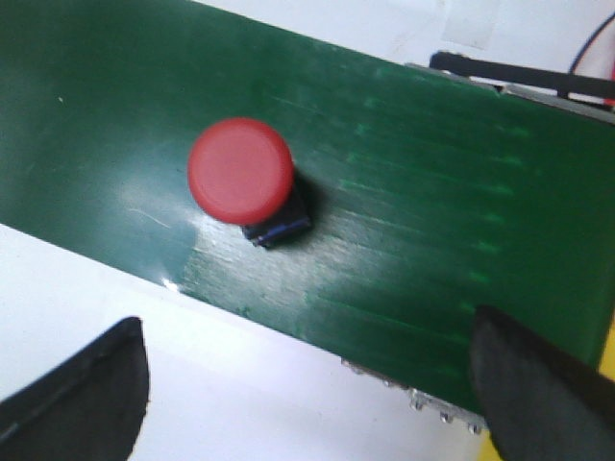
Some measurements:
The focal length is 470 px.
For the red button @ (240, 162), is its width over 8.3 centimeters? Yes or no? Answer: no
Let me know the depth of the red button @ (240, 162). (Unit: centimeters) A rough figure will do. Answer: 16
